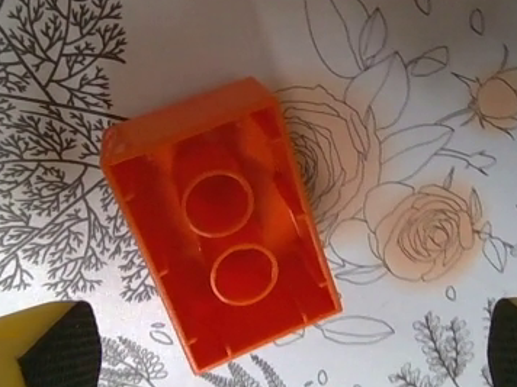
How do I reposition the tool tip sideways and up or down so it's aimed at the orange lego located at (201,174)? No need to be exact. 0.02 m to the left, then 0.02 m up
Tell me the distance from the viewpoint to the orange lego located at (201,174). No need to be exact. 0.10 m
